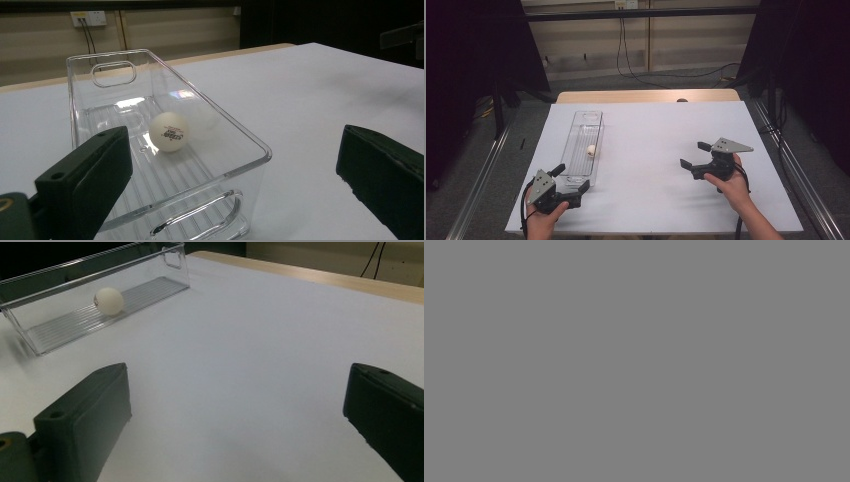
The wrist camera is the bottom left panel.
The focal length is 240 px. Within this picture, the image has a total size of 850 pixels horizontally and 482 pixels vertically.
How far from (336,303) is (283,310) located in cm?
7.2

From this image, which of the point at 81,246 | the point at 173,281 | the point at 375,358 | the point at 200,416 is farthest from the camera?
the point at 81,246

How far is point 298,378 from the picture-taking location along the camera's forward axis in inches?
8.73

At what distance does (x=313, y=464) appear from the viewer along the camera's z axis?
15.9cm

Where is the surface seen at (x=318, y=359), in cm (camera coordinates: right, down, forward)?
(10.6, -0.3, 23.8)

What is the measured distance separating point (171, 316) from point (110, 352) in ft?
0.325

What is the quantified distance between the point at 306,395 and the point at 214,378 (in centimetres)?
8.6

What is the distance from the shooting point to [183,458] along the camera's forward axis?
0.175m

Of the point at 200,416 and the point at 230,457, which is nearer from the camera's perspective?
the point at 230,457

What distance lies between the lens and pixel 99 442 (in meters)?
0.069

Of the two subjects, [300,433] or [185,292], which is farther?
[185,292]

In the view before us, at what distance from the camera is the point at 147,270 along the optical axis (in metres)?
0.345

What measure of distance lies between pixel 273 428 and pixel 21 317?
0.294 meters

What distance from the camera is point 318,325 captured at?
11.14 inches

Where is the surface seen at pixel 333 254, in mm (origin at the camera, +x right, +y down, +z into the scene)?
(705, -625, 1366)

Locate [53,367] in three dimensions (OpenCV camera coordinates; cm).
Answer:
(-18.7, 0.7, 28.1)

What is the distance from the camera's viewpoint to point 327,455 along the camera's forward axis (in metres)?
0.163

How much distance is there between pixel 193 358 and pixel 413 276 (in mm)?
1433

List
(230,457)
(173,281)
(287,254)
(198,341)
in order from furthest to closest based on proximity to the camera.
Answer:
(287,254), (173,281), (198,341), (230,457)

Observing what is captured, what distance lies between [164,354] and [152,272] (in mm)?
151

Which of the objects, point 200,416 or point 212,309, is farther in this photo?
point 212,309

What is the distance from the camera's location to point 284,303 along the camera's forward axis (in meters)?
0.333

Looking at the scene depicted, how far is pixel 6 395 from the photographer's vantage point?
0.252m
